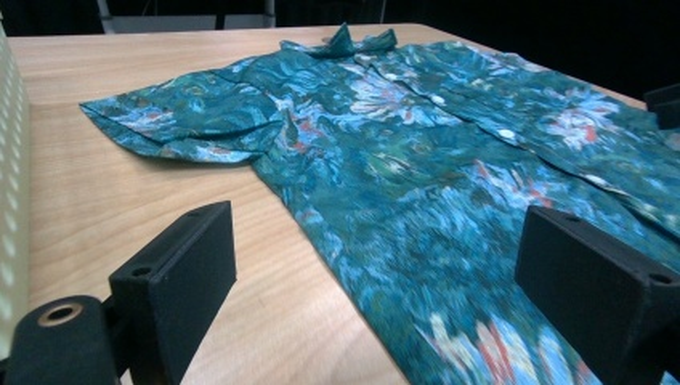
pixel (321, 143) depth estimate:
10 in.
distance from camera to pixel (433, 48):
19 in.
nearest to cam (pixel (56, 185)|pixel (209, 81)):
Pixel (56, 185).
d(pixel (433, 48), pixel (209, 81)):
12 in.
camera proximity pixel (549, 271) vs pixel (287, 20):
Pixel (549, 271).
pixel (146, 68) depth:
13 in.
